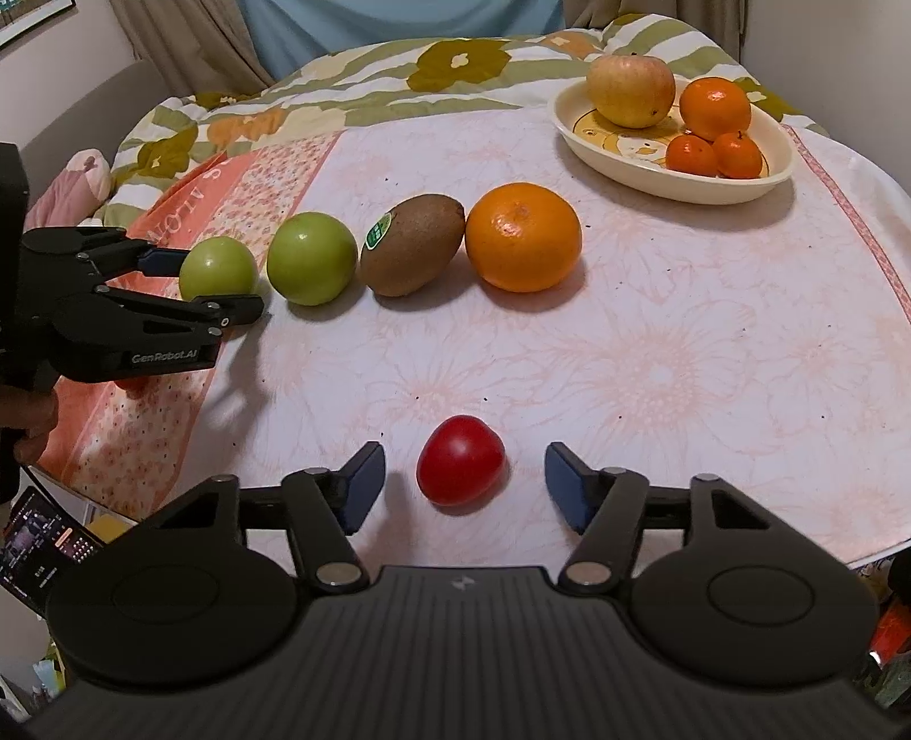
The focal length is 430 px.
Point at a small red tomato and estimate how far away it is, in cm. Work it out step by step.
Pixel: (461, 467)
Opposite edges: (426, 498), (493, 431)
Size in the image = sqrt((493 - 426)**2 + (498 - 431)**2) = 95 px
Real size ~ 3.6 cm
Distance from the camera = focal length * real size / size in the image = 430 * 3.6 / 95 = 16.3 cm
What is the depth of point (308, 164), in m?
0.357
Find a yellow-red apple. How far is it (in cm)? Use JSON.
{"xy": [631, 88], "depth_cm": 25.3}
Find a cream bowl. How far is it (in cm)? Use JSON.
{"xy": [706, 185], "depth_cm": 20.3}
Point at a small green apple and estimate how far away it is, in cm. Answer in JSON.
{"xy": [218, 267], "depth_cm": 21.8}
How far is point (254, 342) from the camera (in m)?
0.234
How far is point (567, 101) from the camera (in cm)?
29.6
